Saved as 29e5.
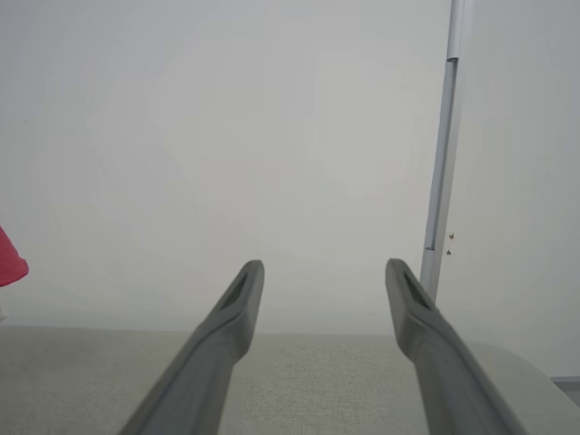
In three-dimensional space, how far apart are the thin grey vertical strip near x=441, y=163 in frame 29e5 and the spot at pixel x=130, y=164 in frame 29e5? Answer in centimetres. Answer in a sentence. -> That's roughly 60.7 cm.
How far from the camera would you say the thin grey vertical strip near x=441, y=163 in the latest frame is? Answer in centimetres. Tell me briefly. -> About 58.6 cm from the camera.
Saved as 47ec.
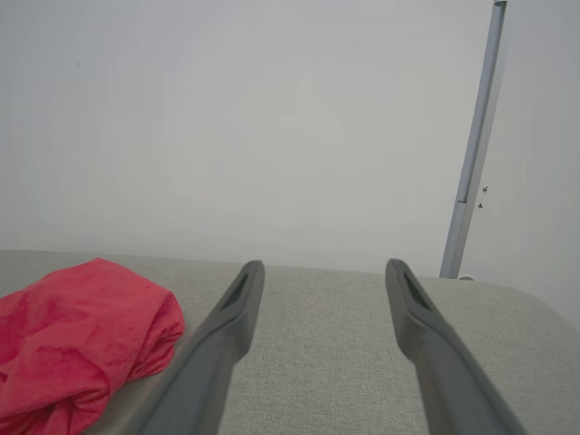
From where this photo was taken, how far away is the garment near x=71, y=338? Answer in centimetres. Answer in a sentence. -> The depth is 23.8 cm.
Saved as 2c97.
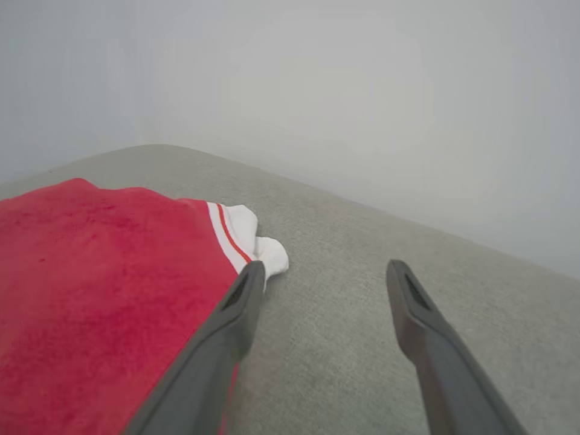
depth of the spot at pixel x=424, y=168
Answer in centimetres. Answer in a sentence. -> Its depth is about 46.4 cm.
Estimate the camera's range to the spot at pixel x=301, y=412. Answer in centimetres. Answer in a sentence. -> That's 17.6 cm.
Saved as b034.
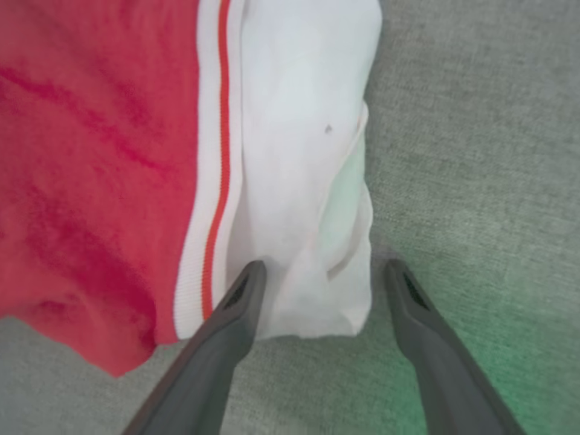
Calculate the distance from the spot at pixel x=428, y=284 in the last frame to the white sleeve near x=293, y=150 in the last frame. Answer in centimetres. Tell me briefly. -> 6.0 cm or so.
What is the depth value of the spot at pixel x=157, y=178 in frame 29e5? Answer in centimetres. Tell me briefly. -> Maybe 58.8 cm.
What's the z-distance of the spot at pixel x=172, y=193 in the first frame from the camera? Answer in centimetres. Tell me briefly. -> 59.3 cm, roughly.
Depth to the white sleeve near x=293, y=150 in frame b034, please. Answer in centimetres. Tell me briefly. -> Approximately 9.5 cm.
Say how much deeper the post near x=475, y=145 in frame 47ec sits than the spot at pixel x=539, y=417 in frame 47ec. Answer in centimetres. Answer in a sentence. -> I'd say 34.6 cm.
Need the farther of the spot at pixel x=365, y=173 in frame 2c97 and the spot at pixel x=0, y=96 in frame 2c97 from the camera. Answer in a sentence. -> It would be the spot at pixel x=0, y=96 in frame 2c97.
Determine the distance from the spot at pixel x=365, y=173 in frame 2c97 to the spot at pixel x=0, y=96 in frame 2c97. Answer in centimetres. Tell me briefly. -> 83.8 cm
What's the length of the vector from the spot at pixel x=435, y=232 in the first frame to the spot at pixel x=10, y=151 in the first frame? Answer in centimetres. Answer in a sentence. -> That's roughly 85.9 cm.
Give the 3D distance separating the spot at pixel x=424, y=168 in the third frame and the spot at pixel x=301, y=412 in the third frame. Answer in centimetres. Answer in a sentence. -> It comes to 40.6 cm.
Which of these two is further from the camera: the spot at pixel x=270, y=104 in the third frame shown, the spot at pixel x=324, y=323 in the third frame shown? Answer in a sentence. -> I'd go with the spot at pixel x=270, y=104 in the third frame shown.
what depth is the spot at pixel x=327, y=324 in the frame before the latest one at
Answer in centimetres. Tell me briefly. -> Maybe 22.6 cm.
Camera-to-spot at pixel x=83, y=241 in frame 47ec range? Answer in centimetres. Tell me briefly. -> 74.7 cm, roughly.
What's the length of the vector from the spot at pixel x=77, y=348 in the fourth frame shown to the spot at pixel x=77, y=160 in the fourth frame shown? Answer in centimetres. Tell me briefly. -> approx 7.4 cm
